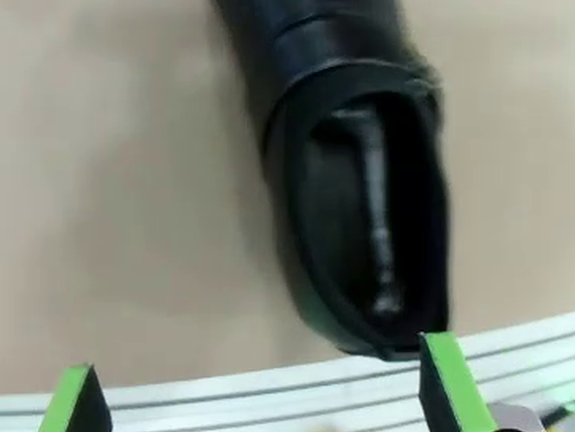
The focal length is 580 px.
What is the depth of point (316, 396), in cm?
49.5
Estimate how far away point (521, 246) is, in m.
0.334
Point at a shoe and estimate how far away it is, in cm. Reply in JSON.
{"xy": [341, 93], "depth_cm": 19.1}
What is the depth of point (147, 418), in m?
0.472
